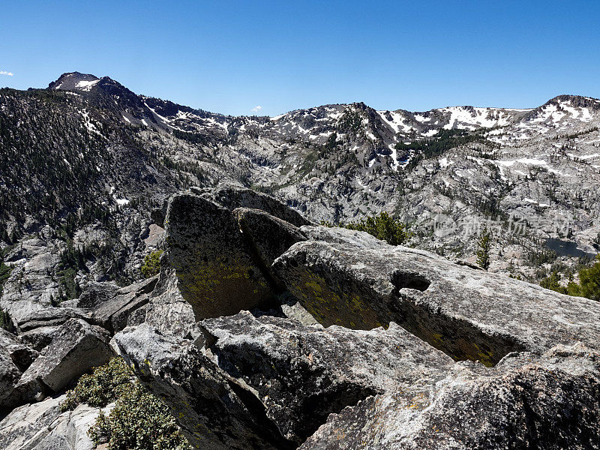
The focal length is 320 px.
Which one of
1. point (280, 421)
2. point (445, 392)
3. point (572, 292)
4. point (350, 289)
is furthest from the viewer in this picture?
point (572, 292)

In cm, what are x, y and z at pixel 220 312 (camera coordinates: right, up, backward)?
(-398, -440, -1588)

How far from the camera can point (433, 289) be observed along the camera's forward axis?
10.3 metres

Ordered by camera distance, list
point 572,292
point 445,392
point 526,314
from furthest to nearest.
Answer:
point 572,292 > point 526,314 > point 445,392

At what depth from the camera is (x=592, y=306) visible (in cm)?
1024

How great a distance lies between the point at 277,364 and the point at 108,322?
1054 inches

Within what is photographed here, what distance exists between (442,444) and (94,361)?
70.4ft

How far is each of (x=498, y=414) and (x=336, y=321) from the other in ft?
26.9

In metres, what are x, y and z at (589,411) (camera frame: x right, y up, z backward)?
(4.58, -2.94, -4.98)

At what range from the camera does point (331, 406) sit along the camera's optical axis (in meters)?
6.57

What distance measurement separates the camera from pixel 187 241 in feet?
48.5

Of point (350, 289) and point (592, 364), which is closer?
point (592, 364)

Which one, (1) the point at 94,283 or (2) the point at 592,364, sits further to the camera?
(1) the point at 94,283

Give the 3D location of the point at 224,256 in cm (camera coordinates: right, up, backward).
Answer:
(-364, -150, -1521)

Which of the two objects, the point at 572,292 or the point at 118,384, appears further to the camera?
the point at 572,292

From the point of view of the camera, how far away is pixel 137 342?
809 cm

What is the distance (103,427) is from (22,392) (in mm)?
10801

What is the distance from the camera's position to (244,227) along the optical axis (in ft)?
50.0

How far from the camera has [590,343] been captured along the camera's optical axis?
26.2 feet

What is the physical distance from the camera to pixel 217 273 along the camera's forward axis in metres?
15.3

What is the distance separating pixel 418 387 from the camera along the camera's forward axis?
5.78m

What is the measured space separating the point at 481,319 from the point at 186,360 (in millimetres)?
7951

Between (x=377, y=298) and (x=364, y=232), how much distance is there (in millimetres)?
10621
